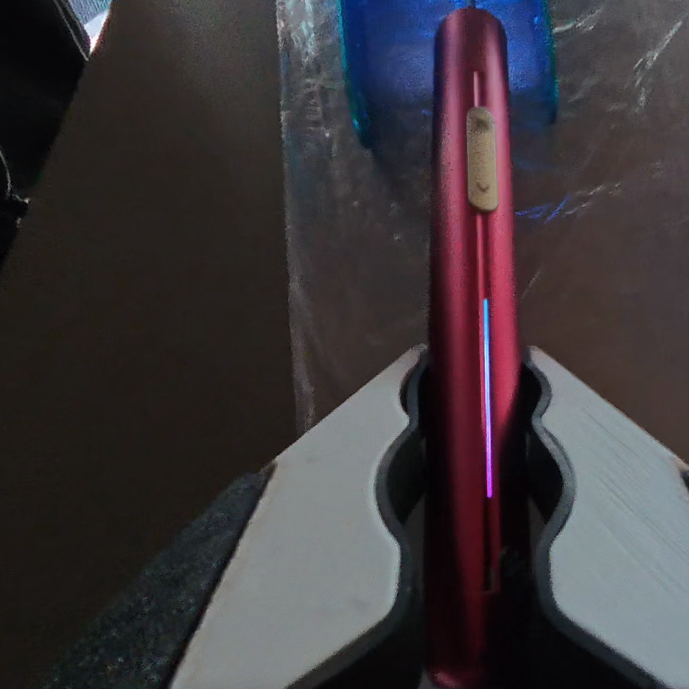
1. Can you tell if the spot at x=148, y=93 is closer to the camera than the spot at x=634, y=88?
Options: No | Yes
No
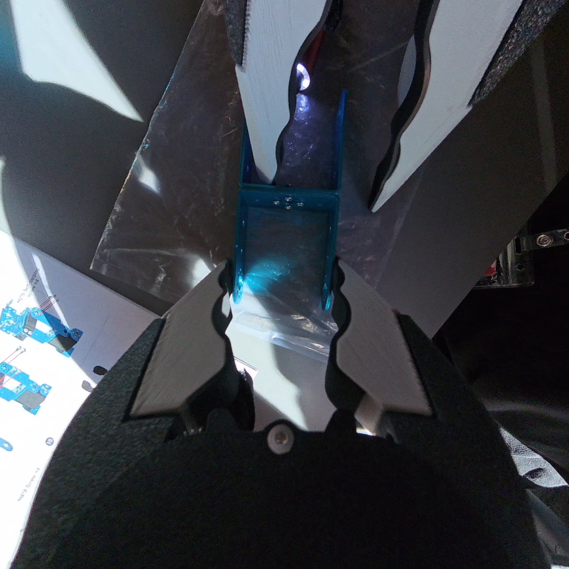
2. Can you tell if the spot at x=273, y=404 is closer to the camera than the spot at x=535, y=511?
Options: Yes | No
Yes
